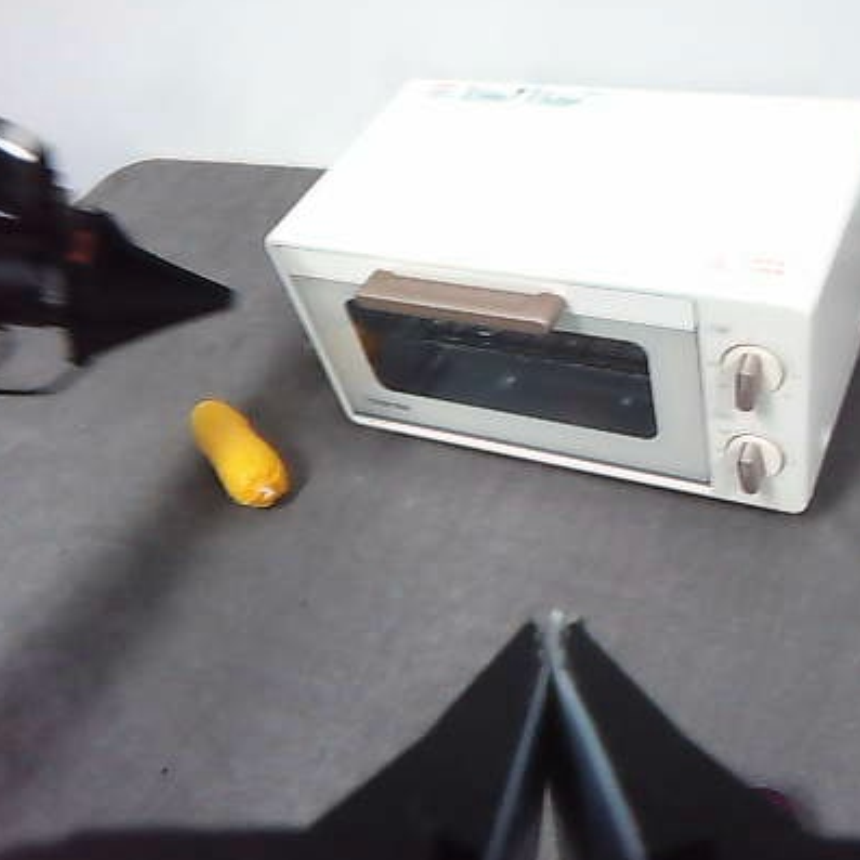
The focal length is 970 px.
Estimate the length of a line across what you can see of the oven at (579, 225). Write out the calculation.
True size ~ 26.3 cm
Edges: (531, 460), (607, 90)
Size in pixels = sqrt((607 - 531)**2 + (460 - 90)**2) = 378 px
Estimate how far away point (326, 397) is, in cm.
82.8
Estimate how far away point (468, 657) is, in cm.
63.8
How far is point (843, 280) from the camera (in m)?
0.59
